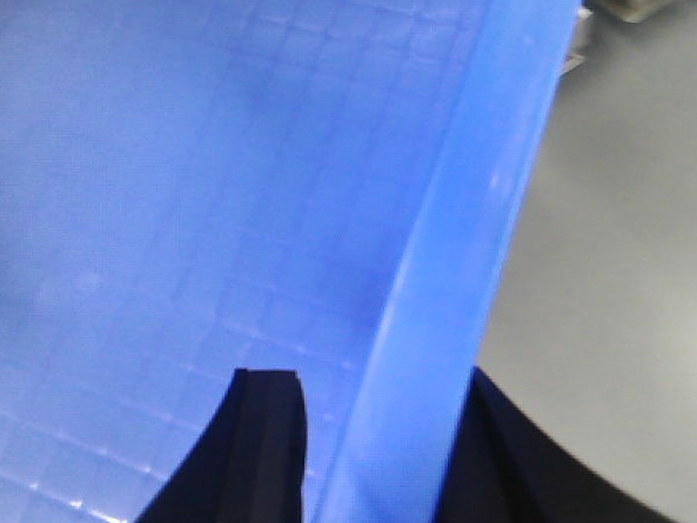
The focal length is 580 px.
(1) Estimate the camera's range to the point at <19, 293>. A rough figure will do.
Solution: 271 millimeters
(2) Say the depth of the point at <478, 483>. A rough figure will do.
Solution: 80 millimeters
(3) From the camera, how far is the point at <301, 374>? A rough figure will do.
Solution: 247 millimeters
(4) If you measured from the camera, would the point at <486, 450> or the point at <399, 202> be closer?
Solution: the point at <486, 450>
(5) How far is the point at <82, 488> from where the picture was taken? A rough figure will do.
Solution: 245 millimeters
